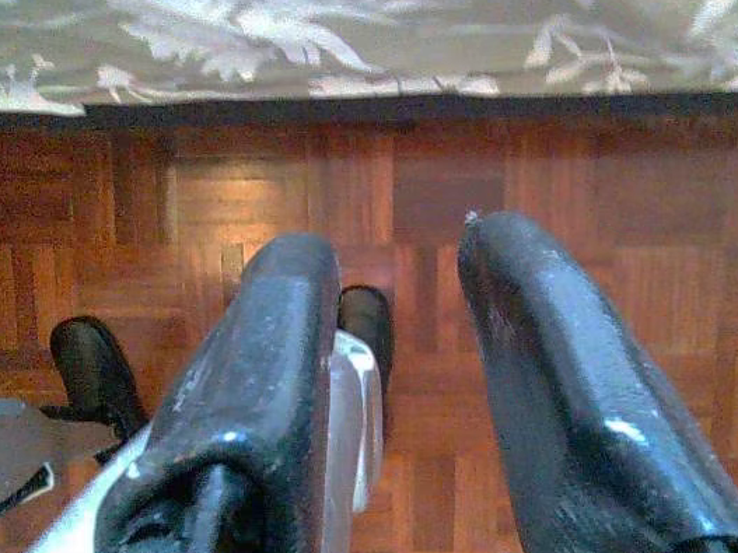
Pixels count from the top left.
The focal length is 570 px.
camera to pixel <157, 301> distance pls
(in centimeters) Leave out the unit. 70.7
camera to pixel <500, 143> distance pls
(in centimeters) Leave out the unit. 66.0
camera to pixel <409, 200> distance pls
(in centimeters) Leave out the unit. 67.4
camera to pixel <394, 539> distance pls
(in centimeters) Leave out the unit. 72.4
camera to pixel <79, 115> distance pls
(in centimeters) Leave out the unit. 49.5
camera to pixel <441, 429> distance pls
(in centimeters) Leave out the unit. 70.3
